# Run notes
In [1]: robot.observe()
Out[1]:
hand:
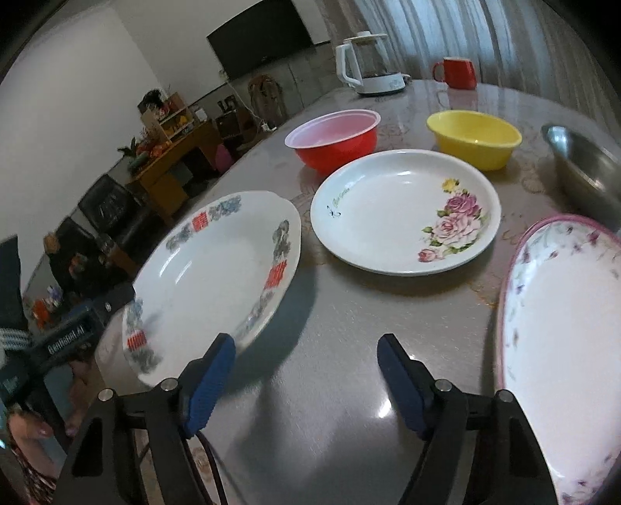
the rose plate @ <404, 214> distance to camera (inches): 7.1
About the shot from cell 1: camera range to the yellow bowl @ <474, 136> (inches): 8.1
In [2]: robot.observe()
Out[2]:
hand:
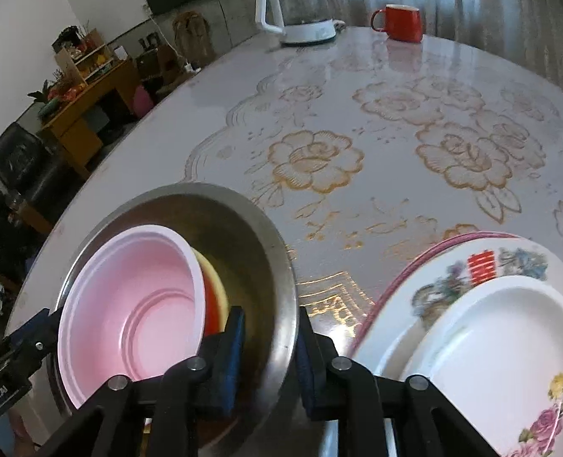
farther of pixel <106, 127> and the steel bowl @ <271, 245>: pixel <106, 127>
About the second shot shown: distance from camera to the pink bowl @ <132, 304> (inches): 5.6
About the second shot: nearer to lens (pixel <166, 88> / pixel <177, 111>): pixel <177, 111>
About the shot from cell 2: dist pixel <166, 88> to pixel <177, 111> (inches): 71.7
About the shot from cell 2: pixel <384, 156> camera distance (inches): 8.4
